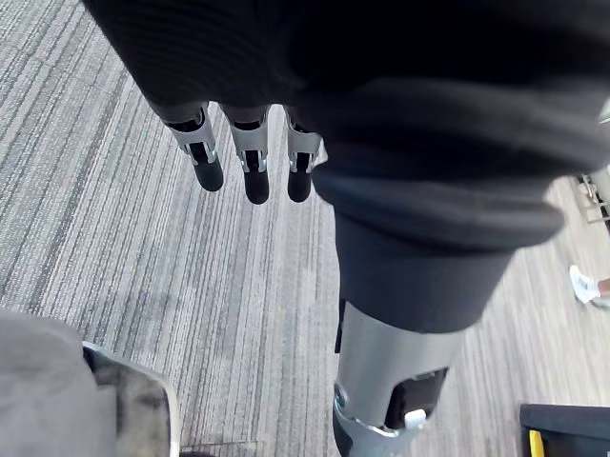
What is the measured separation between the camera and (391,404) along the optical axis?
0.097 m

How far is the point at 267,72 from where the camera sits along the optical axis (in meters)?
0.066

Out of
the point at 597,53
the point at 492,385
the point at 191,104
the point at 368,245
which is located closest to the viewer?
the point at 597,53

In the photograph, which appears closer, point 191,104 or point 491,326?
point 191,104

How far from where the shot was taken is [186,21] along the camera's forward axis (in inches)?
2.37

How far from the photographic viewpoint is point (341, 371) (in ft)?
0.315

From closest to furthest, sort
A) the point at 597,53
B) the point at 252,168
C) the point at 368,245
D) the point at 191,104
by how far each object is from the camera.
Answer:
the point at 597,53
the point at 368,245
the point at 191,104
the point at 252,168

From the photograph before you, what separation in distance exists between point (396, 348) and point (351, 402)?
0.046 meters

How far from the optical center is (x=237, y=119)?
5.27 inches

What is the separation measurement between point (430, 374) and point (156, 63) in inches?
4.47

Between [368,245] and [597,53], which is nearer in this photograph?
[597,53]

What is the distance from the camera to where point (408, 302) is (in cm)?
6.5

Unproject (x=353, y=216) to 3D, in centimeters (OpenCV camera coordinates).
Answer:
(0.9, -0.5, 6.5)

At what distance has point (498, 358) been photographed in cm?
84.3

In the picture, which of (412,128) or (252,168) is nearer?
(412,128)

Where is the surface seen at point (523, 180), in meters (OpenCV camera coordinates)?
(0.038, -0.010, 0.052)

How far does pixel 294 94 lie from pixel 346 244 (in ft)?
0.119

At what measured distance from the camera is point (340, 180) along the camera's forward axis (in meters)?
0.063

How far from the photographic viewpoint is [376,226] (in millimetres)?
61

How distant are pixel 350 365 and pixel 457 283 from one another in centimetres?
4.7

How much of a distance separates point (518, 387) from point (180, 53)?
113.4 cm

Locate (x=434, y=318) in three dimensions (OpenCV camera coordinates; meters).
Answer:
(0.027, 0.018, 0.063)
